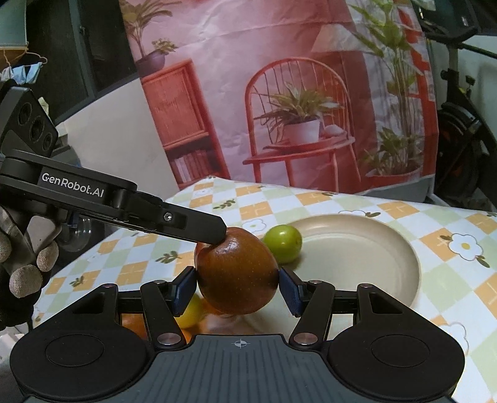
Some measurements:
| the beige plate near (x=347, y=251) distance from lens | 249 millimeters |
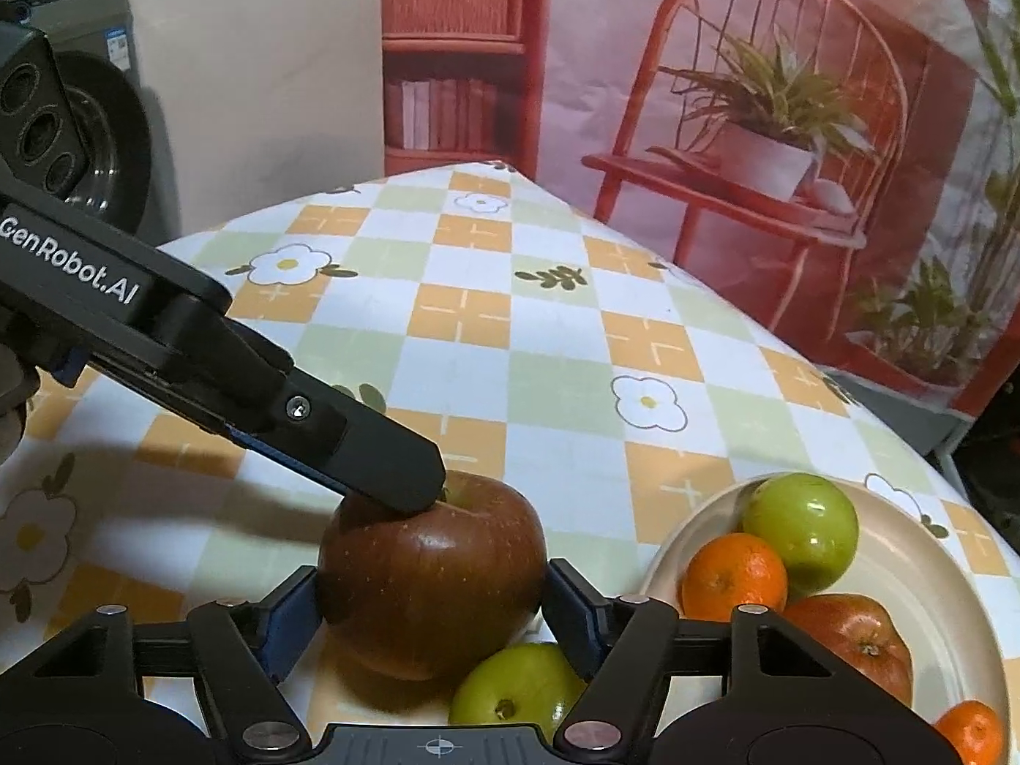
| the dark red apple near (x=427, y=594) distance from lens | 116 millimeters |
